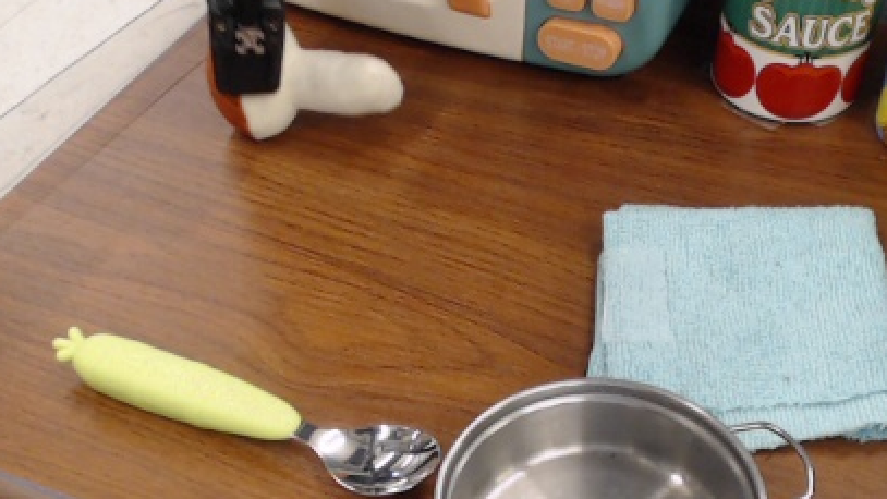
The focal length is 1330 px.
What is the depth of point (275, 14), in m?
0.507
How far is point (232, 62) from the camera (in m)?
0.533
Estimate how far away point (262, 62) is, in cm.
53.7
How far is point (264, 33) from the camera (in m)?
0.514
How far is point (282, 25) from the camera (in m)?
0.513
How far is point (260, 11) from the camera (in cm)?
50.5
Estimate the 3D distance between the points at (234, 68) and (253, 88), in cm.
1.3
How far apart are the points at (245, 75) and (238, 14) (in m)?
0.040
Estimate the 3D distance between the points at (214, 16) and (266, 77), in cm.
4.4
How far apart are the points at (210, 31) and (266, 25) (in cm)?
2.2
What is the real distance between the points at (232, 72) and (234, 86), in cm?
0.7
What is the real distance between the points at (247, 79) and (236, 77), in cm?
0.5
